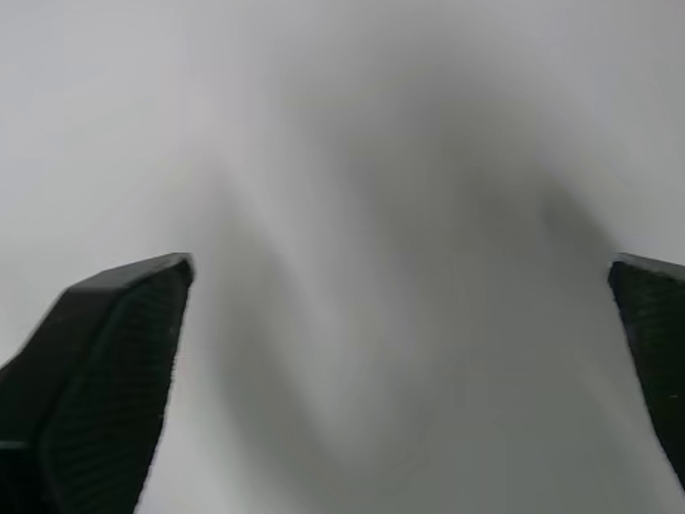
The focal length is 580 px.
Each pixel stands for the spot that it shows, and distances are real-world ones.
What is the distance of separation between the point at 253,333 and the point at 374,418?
0.109 feet

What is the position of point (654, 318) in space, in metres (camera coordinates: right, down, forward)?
(0.046, 0.009, 0.086)

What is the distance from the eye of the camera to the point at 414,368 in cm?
13.2

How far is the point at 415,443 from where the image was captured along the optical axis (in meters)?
0.126

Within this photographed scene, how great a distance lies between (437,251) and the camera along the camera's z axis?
0.138 metres

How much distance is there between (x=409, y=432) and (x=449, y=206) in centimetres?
5.3

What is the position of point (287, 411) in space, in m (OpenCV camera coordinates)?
(-0.012, 0.034, 0.129)

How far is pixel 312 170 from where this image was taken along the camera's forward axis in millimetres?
145

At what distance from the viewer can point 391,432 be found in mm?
128

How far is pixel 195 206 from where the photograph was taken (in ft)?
0.469

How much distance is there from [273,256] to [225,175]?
0.025 meters

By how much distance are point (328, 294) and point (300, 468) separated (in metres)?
0.039

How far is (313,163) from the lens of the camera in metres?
0.145

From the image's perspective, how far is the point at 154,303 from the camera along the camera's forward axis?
8.3 cm

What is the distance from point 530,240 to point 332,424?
0.062 m

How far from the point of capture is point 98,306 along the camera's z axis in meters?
0.071

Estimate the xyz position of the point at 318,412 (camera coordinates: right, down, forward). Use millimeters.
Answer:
(-6, 34, 129)
